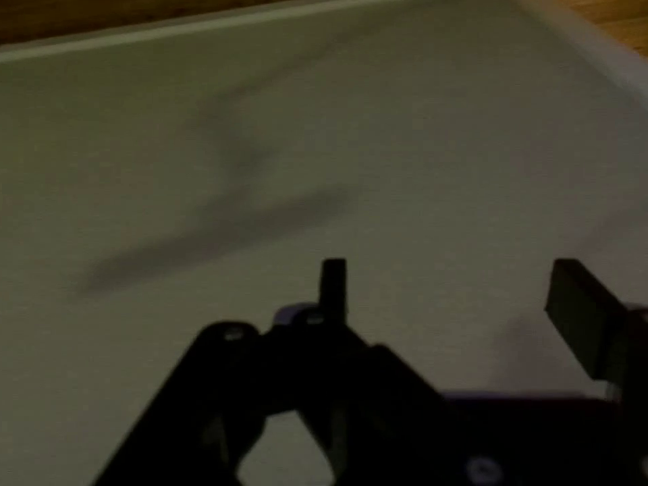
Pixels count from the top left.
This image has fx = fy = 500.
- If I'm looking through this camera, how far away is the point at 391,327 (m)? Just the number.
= 0.328
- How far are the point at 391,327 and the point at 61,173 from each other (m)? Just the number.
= 0.506
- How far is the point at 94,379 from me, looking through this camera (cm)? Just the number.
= 34.8
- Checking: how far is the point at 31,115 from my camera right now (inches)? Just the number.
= 34.0
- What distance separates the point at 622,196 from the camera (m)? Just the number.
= 0.396
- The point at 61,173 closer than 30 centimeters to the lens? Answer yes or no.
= no
